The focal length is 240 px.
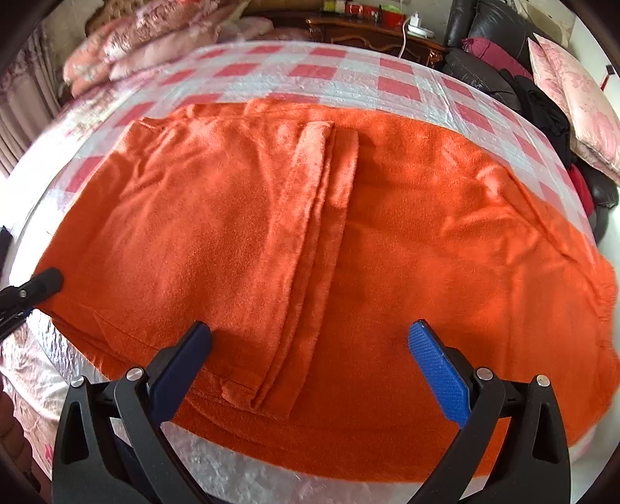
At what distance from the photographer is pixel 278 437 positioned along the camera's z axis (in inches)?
3.37

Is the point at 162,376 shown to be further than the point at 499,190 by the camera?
No

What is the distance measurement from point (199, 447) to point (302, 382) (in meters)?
0.073

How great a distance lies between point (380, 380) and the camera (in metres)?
0.098

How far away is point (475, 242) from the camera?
0.126 meters

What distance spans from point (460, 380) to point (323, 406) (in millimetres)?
60

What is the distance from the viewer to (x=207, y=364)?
0.318 ft

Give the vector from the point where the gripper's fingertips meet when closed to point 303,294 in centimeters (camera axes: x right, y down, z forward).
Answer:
(-0.6, -2.0, -1.6)

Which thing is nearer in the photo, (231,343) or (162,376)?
(162,376)

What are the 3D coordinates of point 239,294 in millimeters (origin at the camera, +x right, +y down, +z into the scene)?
(-36, 17, 112)

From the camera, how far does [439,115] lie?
0.697 feet

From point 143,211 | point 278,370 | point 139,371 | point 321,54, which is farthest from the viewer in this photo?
point 321,54

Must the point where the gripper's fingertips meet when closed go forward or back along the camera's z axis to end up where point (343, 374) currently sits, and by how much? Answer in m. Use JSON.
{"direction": "back", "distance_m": 0.030}

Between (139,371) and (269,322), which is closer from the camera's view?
(139,371)

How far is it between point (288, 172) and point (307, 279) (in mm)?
68

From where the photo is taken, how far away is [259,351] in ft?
0.331

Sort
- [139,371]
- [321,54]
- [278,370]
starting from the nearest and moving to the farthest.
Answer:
[139,371], [278,370], [321,54]

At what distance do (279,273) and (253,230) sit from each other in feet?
0.096

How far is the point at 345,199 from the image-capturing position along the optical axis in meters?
0.131

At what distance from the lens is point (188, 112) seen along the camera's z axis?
6.73 inches

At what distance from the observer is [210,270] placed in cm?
11.6

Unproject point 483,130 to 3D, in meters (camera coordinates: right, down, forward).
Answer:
(0.216, -0.163, 0.213)

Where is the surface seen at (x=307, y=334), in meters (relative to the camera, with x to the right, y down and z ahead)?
(-0.003, 0.035, 0.107)

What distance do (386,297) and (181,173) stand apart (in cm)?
15.4

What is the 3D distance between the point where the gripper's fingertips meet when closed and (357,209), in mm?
69

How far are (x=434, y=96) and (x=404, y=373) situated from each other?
32.8 cm

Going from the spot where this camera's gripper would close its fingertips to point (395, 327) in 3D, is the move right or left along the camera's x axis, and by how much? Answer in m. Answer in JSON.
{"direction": "right", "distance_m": 0.039}
